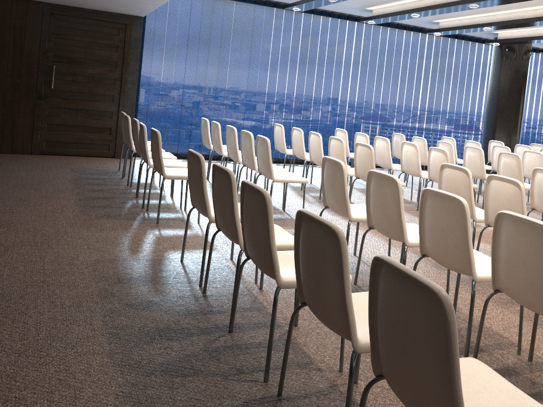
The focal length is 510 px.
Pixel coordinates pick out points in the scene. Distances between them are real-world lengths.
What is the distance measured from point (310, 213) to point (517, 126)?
1076 centimetres

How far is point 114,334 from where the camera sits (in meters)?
2.87

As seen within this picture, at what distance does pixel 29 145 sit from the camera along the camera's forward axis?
8143 millimetres

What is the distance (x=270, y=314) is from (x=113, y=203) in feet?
9.66

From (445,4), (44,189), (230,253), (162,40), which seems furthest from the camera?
(162,40)

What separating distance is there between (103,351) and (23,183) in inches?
163

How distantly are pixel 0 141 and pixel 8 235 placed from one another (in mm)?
4461

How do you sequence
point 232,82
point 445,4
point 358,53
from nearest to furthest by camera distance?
point 445,4
point 232,82
point 358,53

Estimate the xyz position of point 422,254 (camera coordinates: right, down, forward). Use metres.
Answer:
(0.95, 0.31, 3.33)

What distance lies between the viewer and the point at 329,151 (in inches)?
268

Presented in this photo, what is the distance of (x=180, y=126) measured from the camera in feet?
30.3

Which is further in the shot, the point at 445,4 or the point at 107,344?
the point at 445,4

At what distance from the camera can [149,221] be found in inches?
201

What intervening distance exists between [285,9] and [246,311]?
7565 mm

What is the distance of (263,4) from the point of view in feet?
30.6

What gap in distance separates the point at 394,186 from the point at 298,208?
2944 millimetres

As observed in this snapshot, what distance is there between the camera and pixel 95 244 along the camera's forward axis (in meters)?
4.25

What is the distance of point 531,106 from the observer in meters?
12.5

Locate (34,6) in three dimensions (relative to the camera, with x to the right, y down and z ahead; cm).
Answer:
(-374, -307, 764)

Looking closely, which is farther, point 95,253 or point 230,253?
point 230,253

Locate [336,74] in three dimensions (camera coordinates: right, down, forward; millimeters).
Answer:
(1341, -2623, 10249)

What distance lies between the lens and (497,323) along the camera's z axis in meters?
3.59

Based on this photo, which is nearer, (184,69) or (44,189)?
(44,189)
